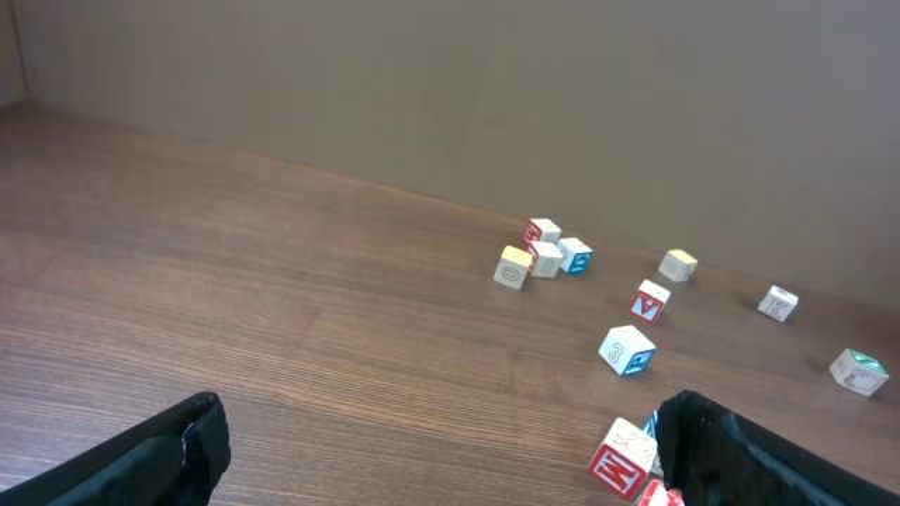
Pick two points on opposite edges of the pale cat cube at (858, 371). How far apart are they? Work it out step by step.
Actual size: about 3.7 cm
Edges: (845, 385), (872, 359)
Apparent size = sqrt((872 - 845)^2 + (385 - 359)^2) = 37 px
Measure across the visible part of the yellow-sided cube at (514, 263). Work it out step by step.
Actual size: about 3.8 cm
Edges: (506, 284), (520, 250)
Apparent size = sqrt((520 - 506)^2 + (284 - 250)^2) = 37 px
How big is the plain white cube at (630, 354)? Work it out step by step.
Actual size: about 4.4 cm
Edges: (607, 333), (644, 367)
Apparent size = sqrt((644 - 607)^2 + (367 - 333)^2) = 50 px
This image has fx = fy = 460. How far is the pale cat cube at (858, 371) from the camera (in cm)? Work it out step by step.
Depth = focal length * actual size / apparent size = 460 * 3.7 / 37 = 46.0 cm
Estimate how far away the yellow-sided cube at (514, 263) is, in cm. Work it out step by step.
Depth = focal length * actual size / apparent size = 460 * 3.8 / 37 = 47.2 cm
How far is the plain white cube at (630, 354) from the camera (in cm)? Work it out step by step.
Depth = focal length * actual size / apparent size = 460 * 4.4 / 50 = 40.5 cm
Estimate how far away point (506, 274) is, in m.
0.473
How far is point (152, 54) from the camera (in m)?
0.547
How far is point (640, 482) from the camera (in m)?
0.281
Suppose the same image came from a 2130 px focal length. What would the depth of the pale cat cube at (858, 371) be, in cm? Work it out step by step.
Depth = focal length * actual size / apparent size = 2130 * 3.7 / 37 = 213.0 cm
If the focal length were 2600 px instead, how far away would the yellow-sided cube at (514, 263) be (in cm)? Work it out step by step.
Depth = focal length * actual size / apparent size = 2600 * 3.8 / 37 = 267.0 cm
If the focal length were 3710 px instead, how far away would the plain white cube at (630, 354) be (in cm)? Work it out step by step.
Depth = focal length * actual size / apparent size = 3710 * 4.4 / 50 = 326.5 cm
